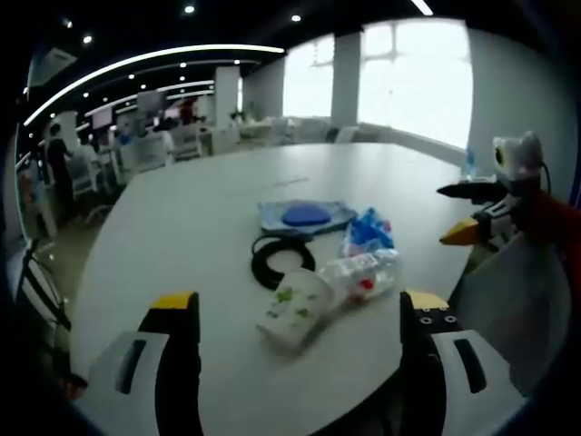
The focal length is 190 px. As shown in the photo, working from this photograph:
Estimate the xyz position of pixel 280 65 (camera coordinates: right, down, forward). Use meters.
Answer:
(-0.452, -3.801, 3.909)

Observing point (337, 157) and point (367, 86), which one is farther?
point (367, 86)

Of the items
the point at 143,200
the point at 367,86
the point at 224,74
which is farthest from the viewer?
the point at 224,74

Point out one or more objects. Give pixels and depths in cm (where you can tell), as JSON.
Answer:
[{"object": "black cable coil", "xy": [280, 262]}, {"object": "paper cup", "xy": [296, 311], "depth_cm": 18.1}, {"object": "crushed clear bottle", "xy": [365, 273]}, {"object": "white table", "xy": [200, 208], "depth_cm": 47.6}, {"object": "blue packet", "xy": [368, 231], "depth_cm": 36.8}]

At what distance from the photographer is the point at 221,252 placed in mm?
331

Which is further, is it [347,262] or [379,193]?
[379,193]

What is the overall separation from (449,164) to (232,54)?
18.097 ft

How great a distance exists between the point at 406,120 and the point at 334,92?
58.14 inches

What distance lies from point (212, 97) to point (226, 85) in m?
0.543

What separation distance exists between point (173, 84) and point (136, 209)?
610.6 cm

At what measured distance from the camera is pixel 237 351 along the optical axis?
177mm

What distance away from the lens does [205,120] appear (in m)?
4.704

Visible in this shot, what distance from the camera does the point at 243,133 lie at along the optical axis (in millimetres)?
3229

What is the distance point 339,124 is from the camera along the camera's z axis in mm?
3092

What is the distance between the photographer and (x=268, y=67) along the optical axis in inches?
168.68

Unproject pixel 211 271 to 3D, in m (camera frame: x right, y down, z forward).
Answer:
(-0.145, 0.097, 0.291)

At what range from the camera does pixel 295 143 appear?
2.844 meters

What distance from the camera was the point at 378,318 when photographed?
22.2cm
